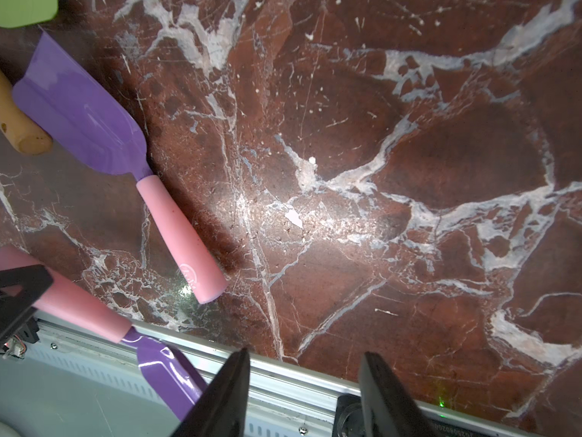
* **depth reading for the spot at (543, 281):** 15.8 centimeters.
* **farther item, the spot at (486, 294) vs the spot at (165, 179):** The spot at (165, 179).
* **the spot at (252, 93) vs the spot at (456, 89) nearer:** The spot at (456, 89).
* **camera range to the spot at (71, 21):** 18.8 centimeters.
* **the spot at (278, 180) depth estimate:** 18.6 centimeters.
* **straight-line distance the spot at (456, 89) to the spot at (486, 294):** 12.9 centimeters.
